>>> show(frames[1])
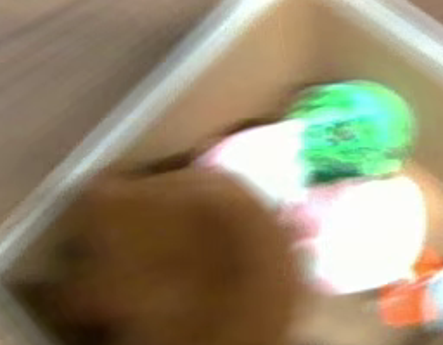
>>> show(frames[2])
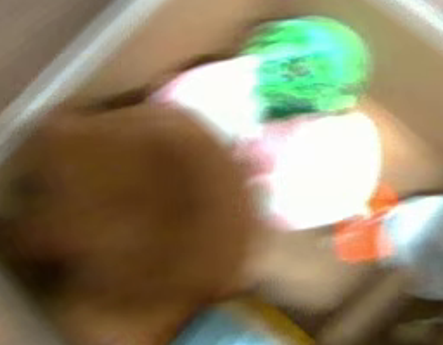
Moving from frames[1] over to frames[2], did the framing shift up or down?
down
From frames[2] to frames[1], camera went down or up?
up
